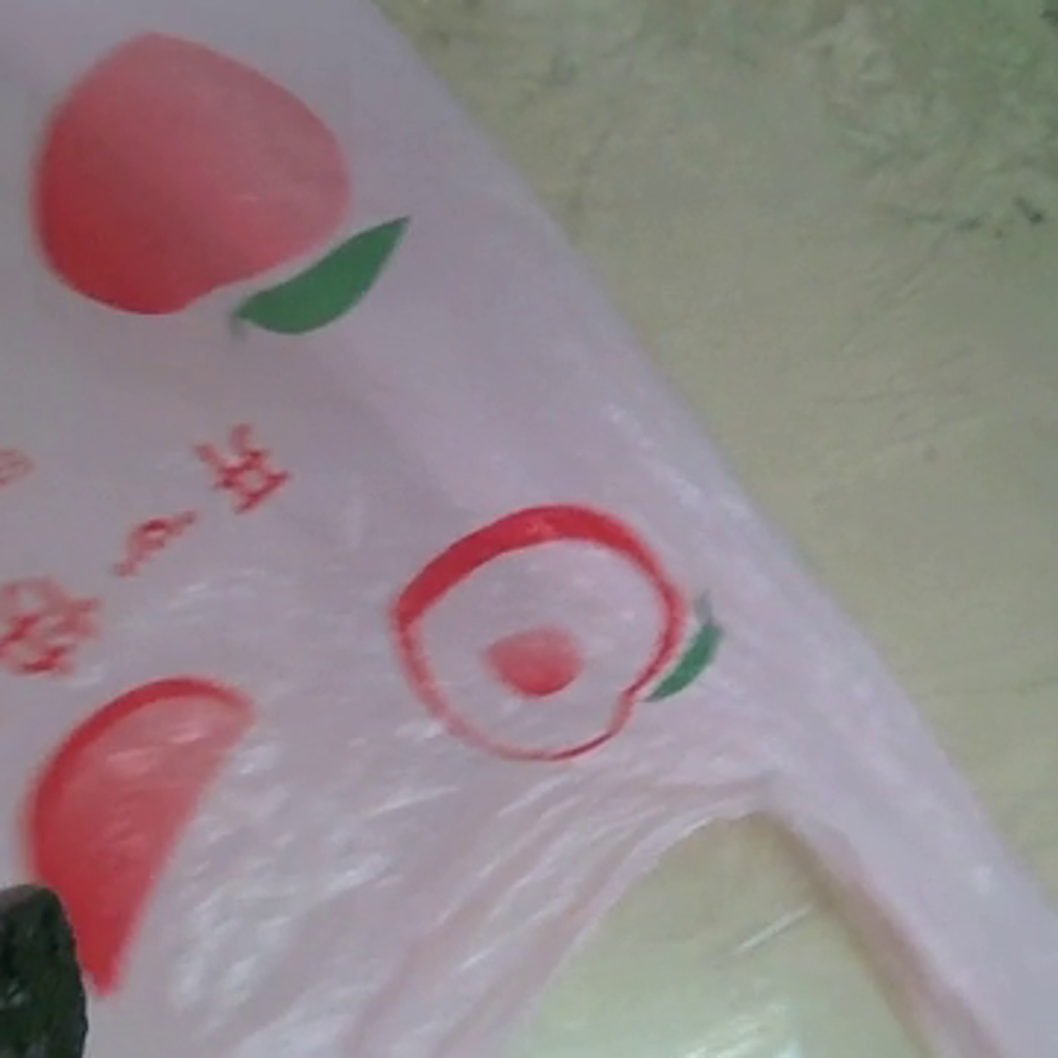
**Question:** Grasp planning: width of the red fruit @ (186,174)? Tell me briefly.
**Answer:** Probably around 5.8 centimetres.

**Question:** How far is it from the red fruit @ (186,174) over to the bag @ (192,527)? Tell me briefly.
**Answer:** Just about 6.9 centimetres.

